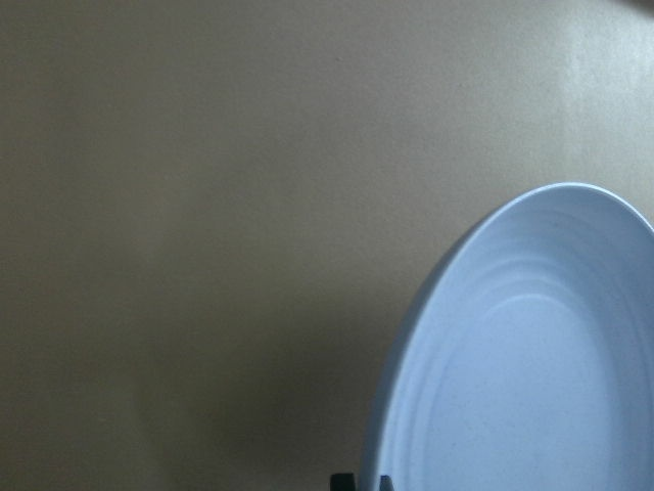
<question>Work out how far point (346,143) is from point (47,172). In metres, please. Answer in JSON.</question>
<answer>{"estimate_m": 0.132}</answer>
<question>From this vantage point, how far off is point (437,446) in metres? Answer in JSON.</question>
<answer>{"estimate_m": 0.183}</answer>
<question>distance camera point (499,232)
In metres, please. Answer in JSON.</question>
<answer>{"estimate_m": 0.189}</answer>
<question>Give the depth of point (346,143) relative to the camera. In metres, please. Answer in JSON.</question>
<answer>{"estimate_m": 0.239}</answer>
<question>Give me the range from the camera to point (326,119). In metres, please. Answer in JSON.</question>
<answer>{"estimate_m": 0.233}</answer>
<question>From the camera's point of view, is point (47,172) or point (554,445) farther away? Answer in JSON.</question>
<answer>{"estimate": "point (554,445)"}</answer>
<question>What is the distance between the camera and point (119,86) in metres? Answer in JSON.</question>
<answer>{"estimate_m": 0.192}</answer>
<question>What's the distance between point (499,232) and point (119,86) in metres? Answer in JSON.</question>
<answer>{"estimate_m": 0.164}</answer>
